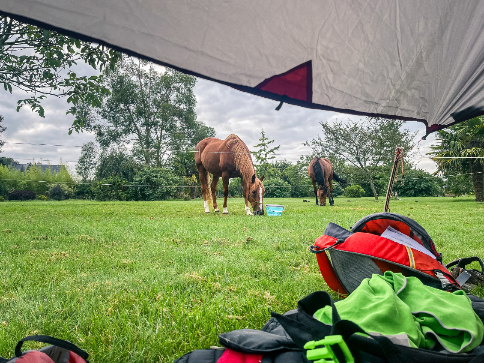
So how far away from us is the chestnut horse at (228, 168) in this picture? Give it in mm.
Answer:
4441 millimetres
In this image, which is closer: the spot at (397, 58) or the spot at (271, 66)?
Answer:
the spot at (271, 66)
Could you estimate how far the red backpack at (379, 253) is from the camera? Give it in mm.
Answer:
1069 millimetres
